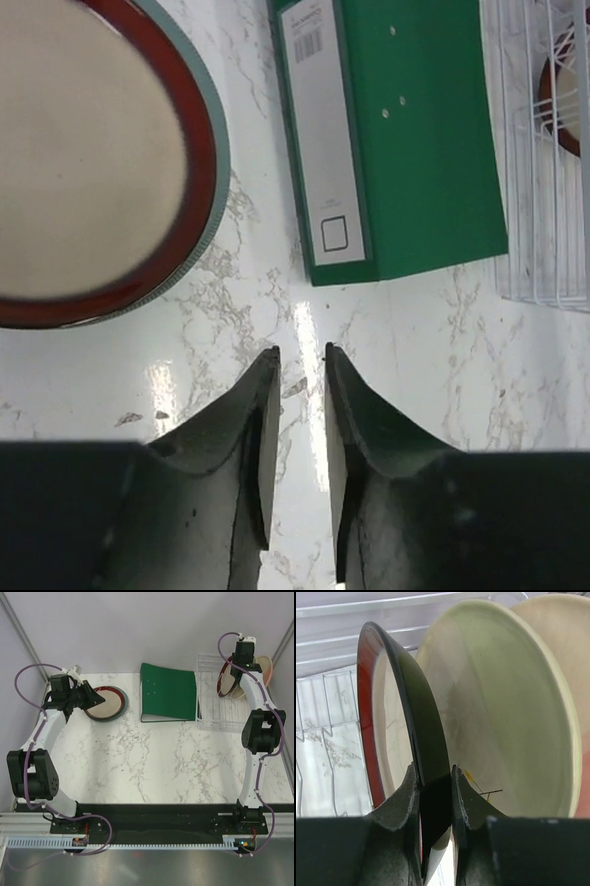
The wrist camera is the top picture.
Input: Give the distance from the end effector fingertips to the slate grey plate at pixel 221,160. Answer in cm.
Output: It's 20.5 cm.
